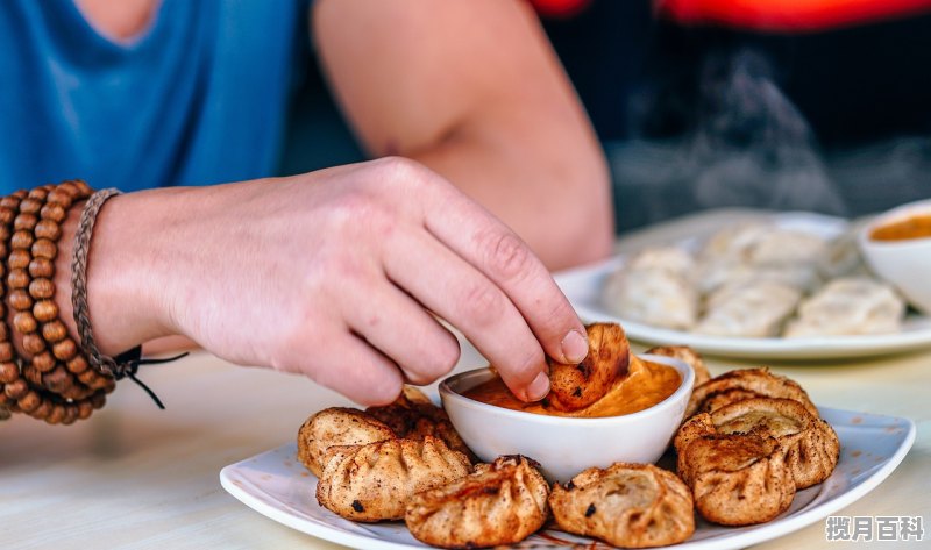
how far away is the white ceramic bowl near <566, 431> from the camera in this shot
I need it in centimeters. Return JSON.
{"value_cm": 56.4}
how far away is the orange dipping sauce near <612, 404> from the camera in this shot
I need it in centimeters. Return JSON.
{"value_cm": 59.0}
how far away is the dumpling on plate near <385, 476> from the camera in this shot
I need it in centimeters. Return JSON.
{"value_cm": 55.9}
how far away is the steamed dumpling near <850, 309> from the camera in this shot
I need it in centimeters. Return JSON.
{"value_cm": 78.7}
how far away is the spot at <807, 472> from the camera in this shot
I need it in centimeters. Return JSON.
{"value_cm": 57.0}
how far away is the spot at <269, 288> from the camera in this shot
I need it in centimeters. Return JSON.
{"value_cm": 56.2}
